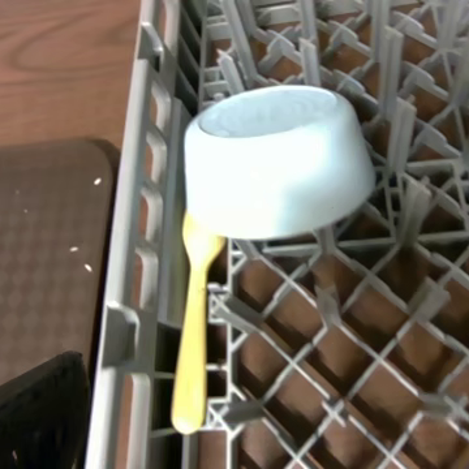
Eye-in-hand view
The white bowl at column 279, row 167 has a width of 10 cm.
